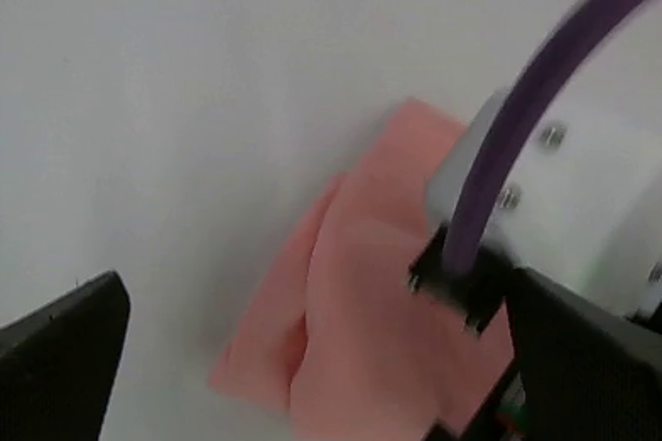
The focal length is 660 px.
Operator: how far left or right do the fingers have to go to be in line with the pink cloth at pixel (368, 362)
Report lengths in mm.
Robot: right: 27 millimeters
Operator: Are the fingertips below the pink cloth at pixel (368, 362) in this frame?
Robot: no
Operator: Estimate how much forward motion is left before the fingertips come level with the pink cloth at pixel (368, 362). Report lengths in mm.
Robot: about 83 millimeters
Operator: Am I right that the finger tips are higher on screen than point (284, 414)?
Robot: yes
